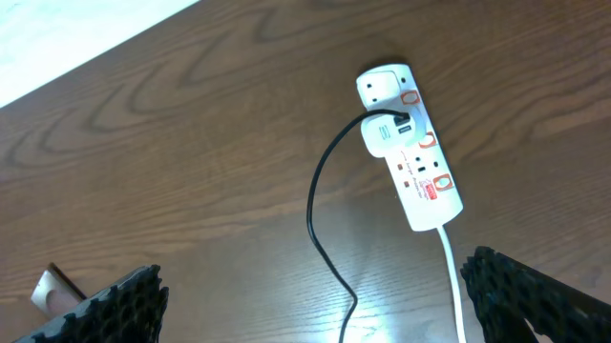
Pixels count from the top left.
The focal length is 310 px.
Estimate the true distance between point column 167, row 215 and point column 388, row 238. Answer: 13.3 inches
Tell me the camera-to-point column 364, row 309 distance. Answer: 16.2 inches
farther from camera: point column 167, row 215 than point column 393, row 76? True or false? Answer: true
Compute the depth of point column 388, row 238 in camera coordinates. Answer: 15.9 inches
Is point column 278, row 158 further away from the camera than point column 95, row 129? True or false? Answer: false
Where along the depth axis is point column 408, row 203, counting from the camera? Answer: 14.7 inches
